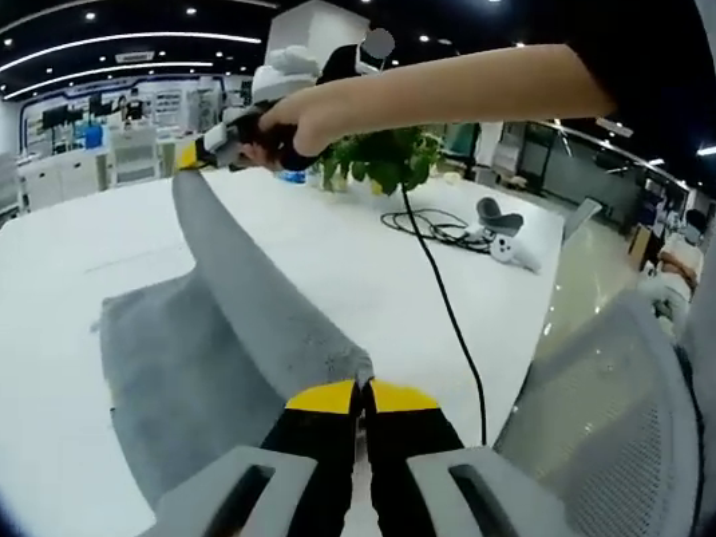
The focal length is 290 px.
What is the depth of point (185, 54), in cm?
375.2
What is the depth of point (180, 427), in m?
0.172
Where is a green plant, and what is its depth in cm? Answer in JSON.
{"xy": [390, 157], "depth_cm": 72.7}
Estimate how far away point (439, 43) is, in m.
3.453
